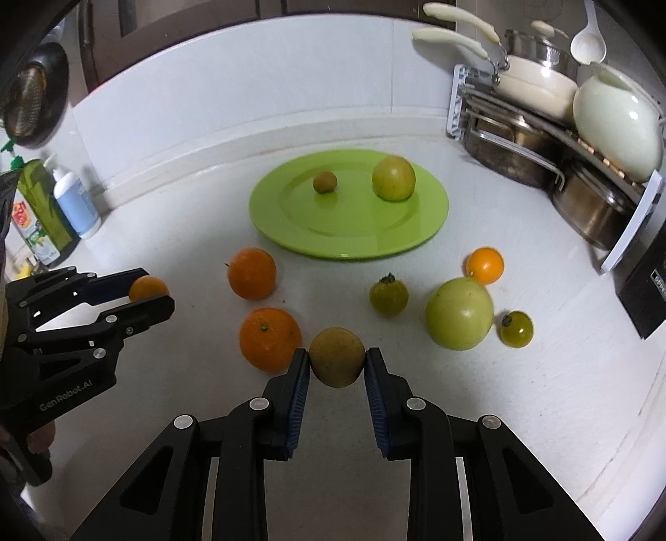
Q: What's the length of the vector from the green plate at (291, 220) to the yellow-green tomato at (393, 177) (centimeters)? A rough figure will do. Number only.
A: 12
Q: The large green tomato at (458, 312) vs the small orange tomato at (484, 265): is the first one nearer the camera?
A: yep
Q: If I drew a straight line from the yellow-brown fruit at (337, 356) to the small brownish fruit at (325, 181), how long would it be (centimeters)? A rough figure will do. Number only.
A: 23
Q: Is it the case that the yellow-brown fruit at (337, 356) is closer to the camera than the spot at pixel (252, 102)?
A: yep
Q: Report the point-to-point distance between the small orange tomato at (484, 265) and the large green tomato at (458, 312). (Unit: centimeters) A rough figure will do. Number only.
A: 7
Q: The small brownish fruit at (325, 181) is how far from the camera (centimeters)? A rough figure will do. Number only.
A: 28
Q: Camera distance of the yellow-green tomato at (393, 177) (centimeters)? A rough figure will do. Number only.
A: 25
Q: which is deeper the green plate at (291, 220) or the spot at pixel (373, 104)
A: spot at pixel (373, 104)
